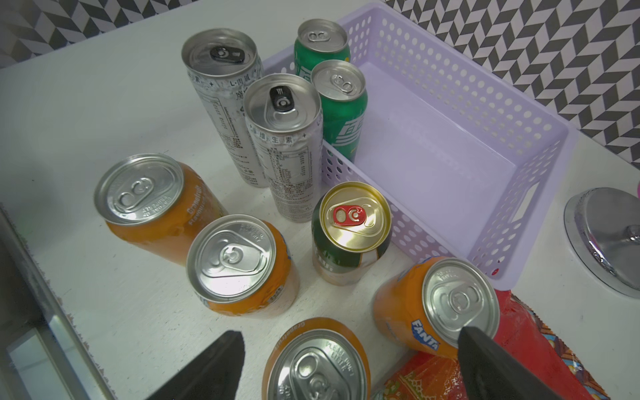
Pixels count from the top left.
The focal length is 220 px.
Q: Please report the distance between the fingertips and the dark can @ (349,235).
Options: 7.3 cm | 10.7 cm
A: 7.3 cm
